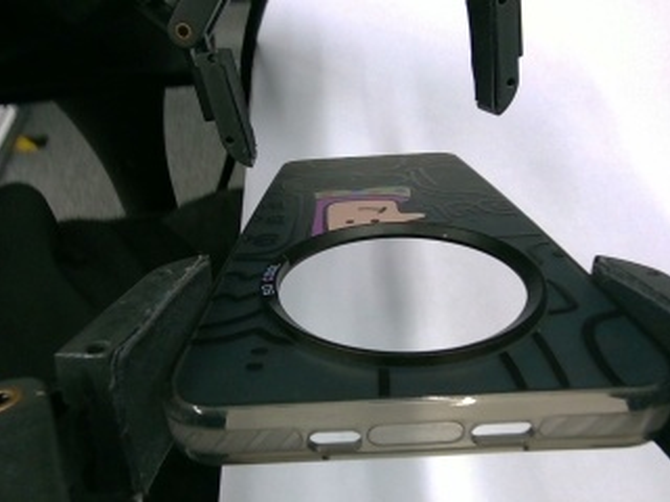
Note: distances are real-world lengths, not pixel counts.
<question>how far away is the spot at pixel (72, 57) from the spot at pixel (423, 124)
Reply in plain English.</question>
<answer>roughly 0.267 meters</answer>
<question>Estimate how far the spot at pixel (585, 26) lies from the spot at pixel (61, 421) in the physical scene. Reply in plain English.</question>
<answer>About 0.440 meters, straight-line.</answer>
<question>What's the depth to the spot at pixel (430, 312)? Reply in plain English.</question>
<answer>Maybe 0.237 meters.</answer>
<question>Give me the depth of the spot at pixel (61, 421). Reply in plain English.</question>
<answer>Approximately 0.060 meters.</answer>
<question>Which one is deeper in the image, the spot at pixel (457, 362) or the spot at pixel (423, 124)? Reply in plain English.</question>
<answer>The spot at pixel (423, 124) is deeper.</answer>
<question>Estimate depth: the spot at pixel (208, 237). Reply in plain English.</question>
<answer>It's 0.392 meters away.</answer>
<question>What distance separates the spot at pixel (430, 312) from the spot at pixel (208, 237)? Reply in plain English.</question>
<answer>Somewhere around 0.225 meters.</answer>
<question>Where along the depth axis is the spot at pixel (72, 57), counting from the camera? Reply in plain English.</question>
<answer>I'd estimate 0.350 meters.</answer>
